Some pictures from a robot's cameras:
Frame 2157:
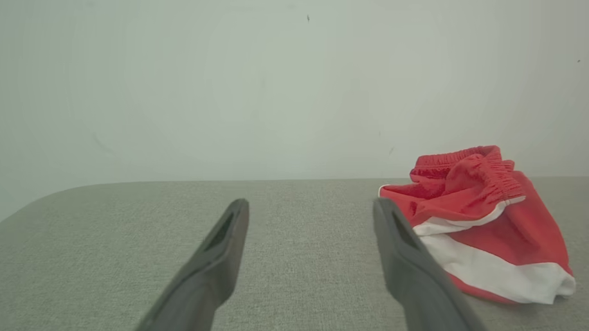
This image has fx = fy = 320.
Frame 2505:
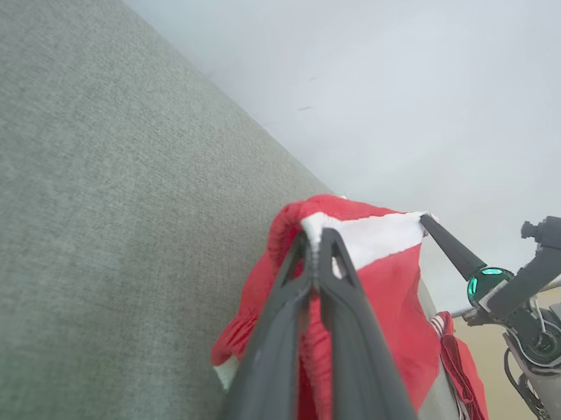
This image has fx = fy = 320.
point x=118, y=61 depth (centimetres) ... 21.0
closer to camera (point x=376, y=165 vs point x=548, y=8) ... point x=548, y=8
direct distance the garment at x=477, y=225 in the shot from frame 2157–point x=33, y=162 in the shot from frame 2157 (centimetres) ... 78.8
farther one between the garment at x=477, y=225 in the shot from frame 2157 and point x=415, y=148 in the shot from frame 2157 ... point x=415, y=148 in the shot from frame 2157
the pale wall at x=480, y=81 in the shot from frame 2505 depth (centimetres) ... 44.4
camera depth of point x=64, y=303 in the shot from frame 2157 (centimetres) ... 25.6
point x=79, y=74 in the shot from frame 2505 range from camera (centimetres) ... 17.5
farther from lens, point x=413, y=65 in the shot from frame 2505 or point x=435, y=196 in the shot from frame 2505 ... point x=435, y=196 in the shot from frame 2505
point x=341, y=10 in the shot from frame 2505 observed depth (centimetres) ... 36.9
